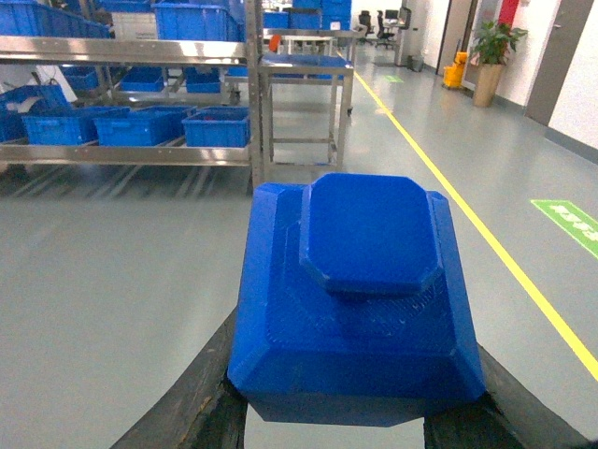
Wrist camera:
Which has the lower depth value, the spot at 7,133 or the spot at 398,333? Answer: The spot at 398,333.
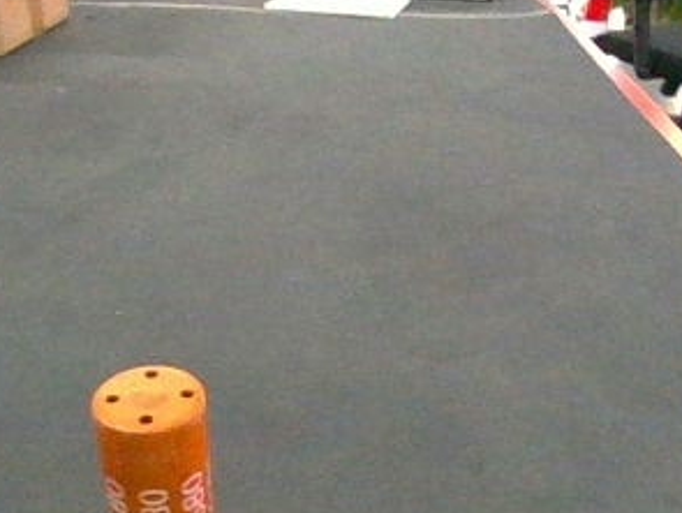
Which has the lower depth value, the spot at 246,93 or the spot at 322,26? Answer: The spot at 246,93.
